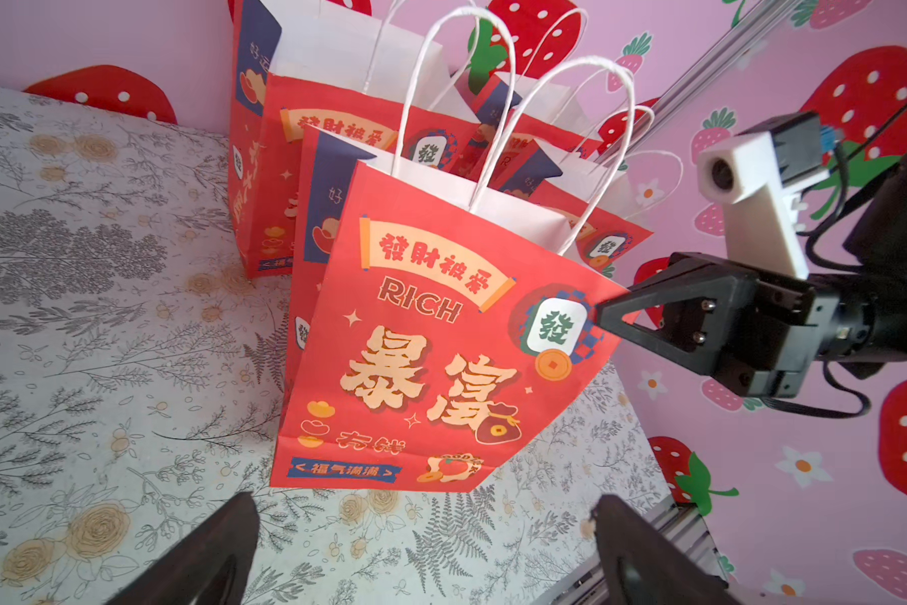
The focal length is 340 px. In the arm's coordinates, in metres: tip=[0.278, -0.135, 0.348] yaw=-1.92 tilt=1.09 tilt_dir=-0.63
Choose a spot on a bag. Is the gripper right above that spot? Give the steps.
Bag: pixel (436, 367)
Spot straight below the gripper: (284, 528)
Offset right in the image ≈ 0.053 m
Offset up in the image ≈ 0.088 m
Image right, in the arm's axes = (cos(yaw), sin(yaw)) = (cos(-1.92), sin(-1.92)) = (-0.342, -0.940)
Image up, in the arm's axes = (-sin(yaw), cos(yaw)) = (0.940, -0.342)
Move = offset right * image right + offset up * image up = 0.053 * (-0.342, -0.940) + 0.088 * (0.940, -0.342) = (0.065, -0.080) m
Goal = tip + move = (0.278, -0.135) + (0.065, -0.080) = (0.343, -0.215) m
Length of the move = sqrt(0.065^2 + (-0.080)^2) = 0.103 m
Lined up (within 0.02 m)? 0.103 >= 0.02, so no
